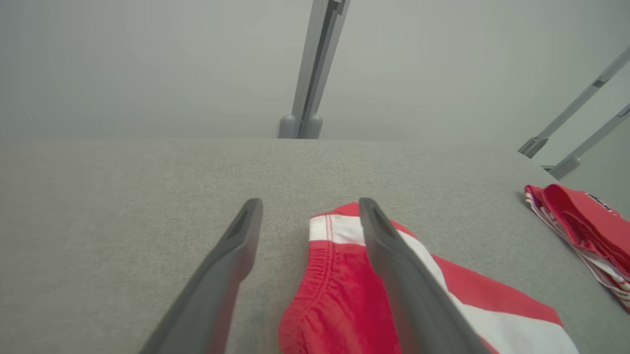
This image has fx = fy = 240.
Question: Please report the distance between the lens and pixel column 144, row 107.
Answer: That's 483 millimetres.

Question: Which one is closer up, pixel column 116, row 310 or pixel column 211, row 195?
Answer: Pixel column 116, row 310 is the nearer one.

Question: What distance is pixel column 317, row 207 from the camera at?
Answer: Roughly 248 millimetres from the viewpoint.

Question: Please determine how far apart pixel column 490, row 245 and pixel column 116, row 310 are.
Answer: The distance is about 349 millimetres.

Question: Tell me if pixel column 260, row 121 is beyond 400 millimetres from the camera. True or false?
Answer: true

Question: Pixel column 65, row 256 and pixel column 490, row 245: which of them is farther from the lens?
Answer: Pixel column 490, row 245, by depth.

